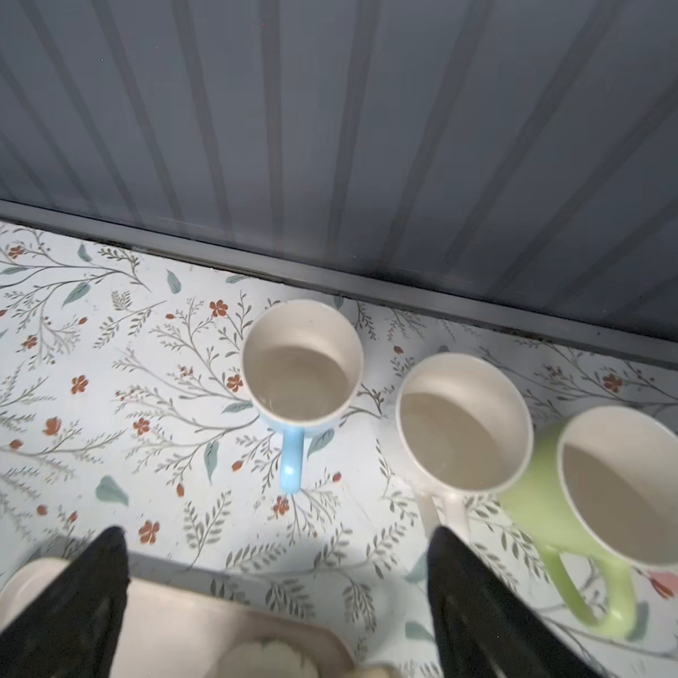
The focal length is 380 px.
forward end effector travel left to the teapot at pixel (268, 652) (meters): 0.07
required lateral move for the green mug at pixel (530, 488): right
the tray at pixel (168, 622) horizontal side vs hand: left
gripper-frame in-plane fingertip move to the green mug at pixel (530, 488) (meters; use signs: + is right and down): 0.16, 0.11
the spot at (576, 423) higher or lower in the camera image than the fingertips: higher
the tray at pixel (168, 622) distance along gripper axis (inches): 4
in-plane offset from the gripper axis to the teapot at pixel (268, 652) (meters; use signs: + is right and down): -0.01, 0.18
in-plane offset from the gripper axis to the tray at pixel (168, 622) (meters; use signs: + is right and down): -0.08, 0.21
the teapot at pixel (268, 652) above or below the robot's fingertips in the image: below
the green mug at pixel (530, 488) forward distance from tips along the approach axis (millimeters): 119
